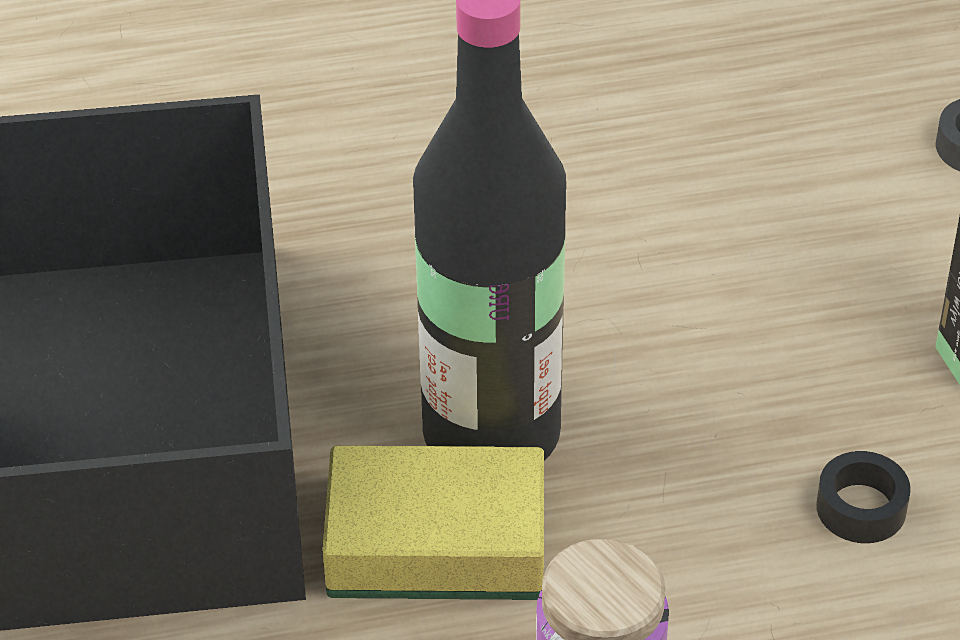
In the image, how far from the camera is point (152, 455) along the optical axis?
3.902ft

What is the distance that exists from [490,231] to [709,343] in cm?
24.5

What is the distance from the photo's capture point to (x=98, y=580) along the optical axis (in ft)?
4.090

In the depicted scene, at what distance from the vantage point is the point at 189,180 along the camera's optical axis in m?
1.402

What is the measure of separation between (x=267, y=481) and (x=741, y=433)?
288 mm

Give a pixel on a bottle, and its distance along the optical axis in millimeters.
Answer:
(490, 252), 1207 millimeters

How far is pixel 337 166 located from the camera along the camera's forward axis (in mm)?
1504

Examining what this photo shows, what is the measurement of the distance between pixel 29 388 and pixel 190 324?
3.88 inches

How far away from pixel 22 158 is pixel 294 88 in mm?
233

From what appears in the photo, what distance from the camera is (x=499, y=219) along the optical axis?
3.921ft

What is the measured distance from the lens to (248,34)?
159.0 cm

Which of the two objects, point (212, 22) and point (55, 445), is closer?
point (55, 445)

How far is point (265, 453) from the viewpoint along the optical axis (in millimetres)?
1192

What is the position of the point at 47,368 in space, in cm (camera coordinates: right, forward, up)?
(-24.3, 138.8, -2.7)

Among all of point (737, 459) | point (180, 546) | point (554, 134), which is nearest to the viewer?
point (180, 546)

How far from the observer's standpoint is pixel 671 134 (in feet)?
4.991

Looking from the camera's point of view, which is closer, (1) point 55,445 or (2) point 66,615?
(2) point 66,615

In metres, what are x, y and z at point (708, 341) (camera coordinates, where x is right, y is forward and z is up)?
(0.130, 1.401, -0.012)
